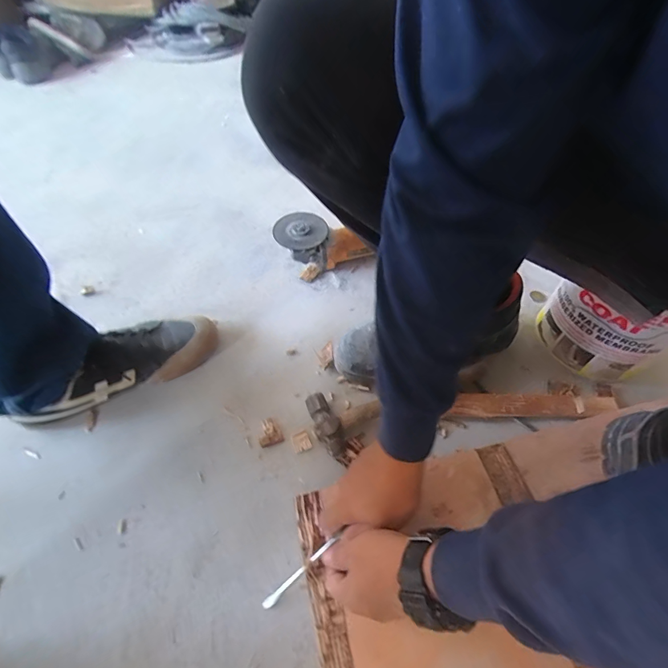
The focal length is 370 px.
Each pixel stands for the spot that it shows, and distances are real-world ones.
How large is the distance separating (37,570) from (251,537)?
255mm

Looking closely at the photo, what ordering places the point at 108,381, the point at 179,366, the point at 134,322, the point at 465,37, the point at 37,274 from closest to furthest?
the point at 465,37, the point at 37,274, the point at 108,381, the point at 179,366, the point at 134,322

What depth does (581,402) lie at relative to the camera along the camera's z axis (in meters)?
0.540

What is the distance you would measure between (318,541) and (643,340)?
1.592 feet

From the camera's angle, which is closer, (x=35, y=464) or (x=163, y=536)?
(x=163, y=536)

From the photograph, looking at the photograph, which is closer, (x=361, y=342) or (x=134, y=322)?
(x=361, y=342)

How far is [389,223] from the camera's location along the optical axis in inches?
10.65

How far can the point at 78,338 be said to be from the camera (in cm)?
47.5

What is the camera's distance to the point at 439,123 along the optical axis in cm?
21.4

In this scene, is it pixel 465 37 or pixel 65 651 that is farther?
pixel 65 651

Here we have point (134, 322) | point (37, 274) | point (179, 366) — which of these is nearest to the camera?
point (37, 274)

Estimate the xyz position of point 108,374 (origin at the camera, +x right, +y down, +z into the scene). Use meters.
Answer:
(-0.315, 0.057, 0.514)

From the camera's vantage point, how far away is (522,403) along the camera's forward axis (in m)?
0.542

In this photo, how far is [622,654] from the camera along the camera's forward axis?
0.596 ft

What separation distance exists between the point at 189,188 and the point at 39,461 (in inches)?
20.84

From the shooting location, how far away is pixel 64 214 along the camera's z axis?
68.3 cm

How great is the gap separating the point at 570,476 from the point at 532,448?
0.051m

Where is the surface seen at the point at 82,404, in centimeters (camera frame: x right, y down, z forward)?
(-35.6, 10.0, 52.2)

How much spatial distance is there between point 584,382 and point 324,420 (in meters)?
0.400

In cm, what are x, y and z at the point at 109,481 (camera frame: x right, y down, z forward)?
(-30.8, 20.2, 50.5)

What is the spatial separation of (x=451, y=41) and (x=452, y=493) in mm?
456

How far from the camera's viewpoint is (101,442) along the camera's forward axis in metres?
0.532

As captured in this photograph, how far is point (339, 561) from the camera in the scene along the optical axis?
38.0 centimetres
